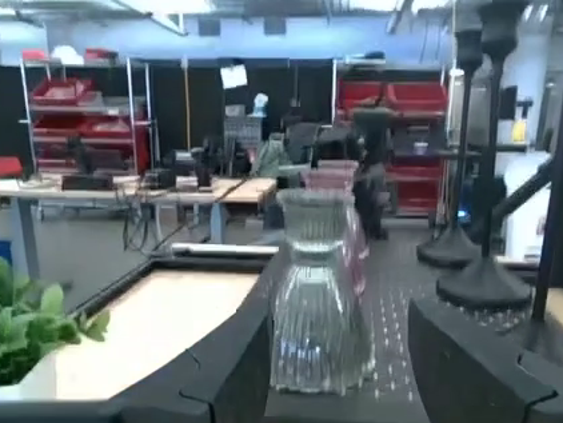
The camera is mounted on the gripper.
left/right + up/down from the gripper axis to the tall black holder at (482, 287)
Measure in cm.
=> 12.9 to the right / 9.2 down
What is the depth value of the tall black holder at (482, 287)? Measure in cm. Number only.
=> 33.7
